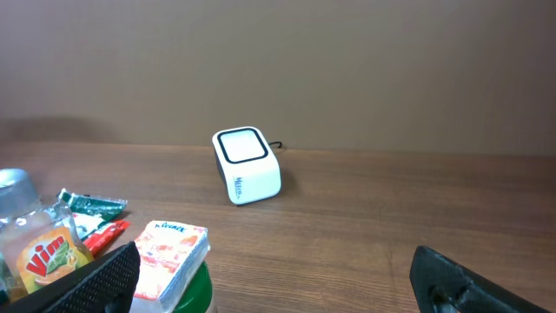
Does the spot at pixel [472, 226] fall at a range of less than 90 centimetres from the camera?

Yes

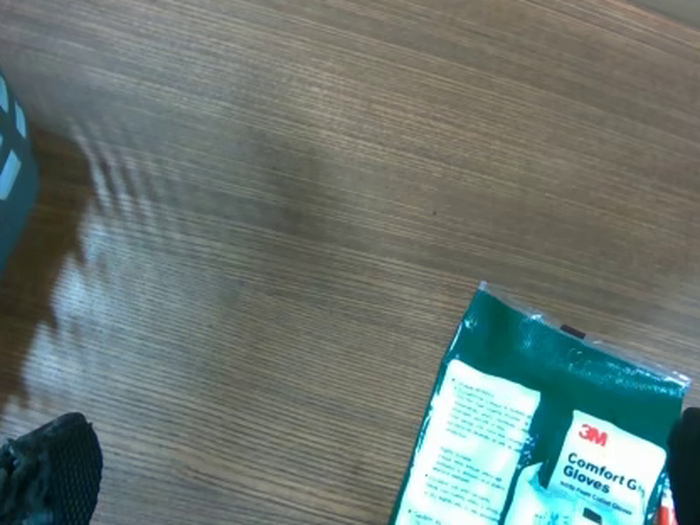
Does the spot at pixel [618, 63] fall at a range of less than 15 centimetres from the camera?

No

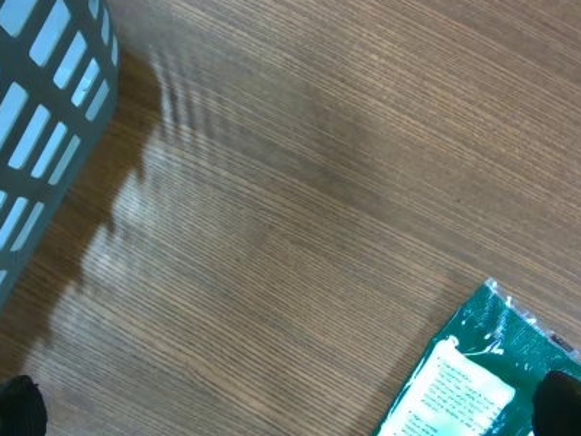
Does the spot at pixel [297, 275] fall at a range of less than 71 centimetres from the camera?

Yes

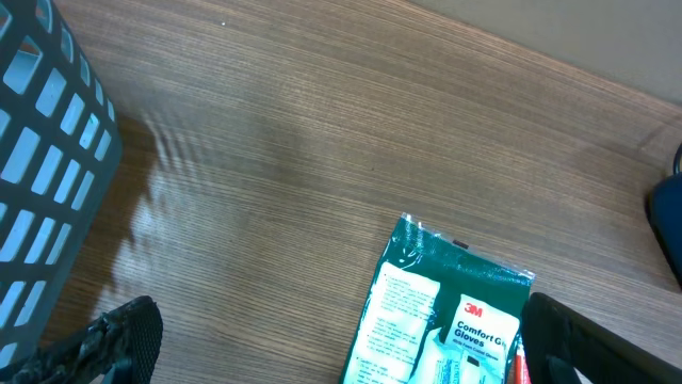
Does the spot at pixel [602, 144] fall at a range of less than 20 centimetres from the camera?

No

